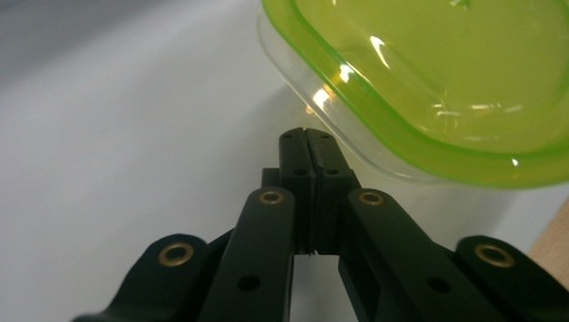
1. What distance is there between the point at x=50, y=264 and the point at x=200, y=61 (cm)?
9.7
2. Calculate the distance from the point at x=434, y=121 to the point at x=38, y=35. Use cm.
17.8
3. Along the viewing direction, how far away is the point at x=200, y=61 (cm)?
13.3
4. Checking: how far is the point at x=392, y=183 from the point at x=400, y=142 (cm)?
1.7
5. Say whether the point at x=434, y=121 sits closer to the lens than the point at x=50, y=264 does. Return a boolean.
false
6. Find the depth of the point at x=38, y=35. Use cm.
12.8
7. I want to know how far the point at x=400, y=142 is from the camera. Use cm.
11.3
